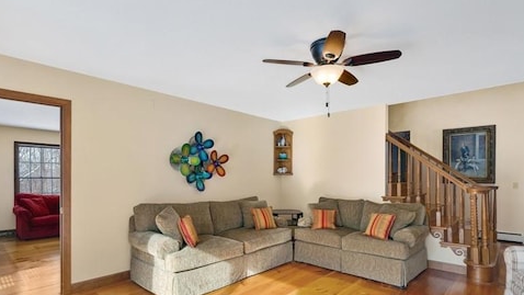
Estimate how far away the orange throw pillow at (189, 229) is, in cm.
335.7
